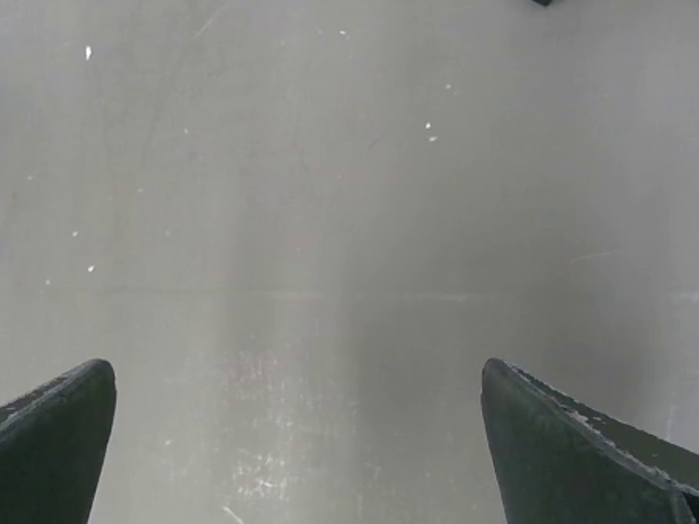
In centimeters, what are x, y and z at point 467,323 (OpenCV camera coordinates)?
(4.0, 2.1, 21.2)

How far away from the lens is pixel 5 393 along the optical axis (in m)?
0.30

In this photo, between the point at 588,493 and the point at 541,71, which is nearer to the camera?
the point at 588,493

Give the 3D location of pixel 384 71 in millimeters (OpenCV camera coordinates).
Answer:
(13, -71, 234)

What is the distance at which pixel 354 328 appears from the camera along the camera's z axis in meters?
0.23

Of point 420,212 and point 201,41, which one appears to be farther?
point 201,41

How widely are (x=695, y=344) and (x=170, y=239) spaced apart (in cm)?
20.1

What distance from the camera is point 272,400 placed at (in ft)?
0.78

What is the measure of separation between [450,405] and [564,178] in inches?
3.32

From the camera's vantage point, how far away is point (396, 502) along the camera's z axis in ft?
0.71

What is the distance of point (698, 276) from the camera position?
186 millimetres

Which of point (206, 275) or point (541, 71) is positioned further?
point (206, 275)

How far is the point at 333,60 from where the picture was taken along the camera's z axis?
244 millimetres

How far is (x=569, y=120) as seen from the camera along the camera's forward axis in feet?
0.68

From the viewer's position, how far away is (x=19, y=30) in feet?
1.06

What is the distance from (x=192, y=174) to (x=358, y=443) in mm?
134

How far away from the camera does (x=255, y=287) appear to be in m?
0.25

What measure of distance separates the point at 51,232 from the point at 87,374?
0.652 feet

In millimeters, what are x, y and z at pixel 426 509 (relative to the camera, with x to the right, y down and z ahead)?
(27, 86, 211)

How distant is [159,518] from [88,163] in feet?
0.55

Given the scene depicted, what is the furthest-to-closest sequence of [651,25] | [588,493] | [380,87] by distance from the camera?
[380,87] → [651,25] → [588,493]

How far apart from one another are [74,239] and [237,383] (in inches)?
4.58

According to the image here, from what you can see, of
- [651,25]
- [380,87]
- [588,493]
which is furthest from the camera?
[380,87]
